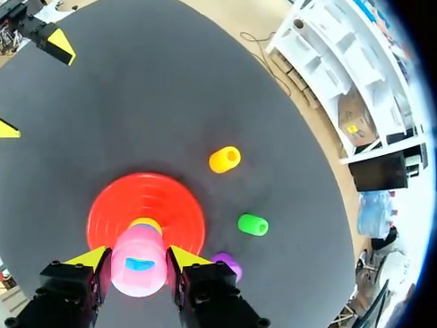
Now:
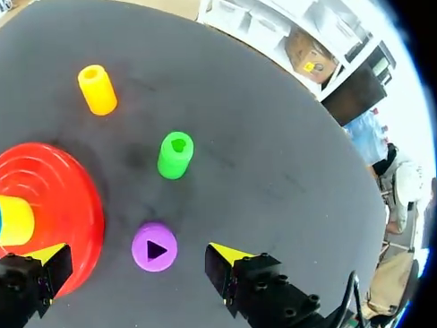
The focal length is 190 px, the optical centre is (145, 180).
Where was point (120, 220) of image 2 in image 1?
[209, 246]
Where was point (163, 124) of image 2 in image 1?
[251, 193]
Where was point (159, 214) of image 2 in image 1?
[230, 250]
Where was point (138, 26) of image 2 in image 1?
[254, 89]
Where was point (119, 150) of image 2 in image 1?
[222, 203]
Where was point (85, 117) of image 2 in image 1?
[204, 168]
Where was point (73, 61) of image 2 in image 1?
[201, 103]
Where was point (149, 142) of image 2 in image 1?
[239, 204]
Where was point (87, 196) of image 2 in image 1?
[200, 232]
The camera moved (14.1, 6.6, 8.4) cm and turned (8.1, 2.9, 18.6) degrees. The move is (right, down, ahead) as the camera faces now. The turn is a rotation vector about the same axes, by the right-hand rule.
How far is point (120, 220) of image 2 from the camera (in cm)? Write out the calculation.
In image 1: (209, 246)
Lens distortion: too large to triangulate
Estimated depth ≈ 17.4 cm
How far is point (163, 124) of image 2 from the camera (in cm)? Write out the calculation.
In image 1: (251, 193)
Lens distortion: too large to triangulate
Estimated depth ≈ 19.1 cm
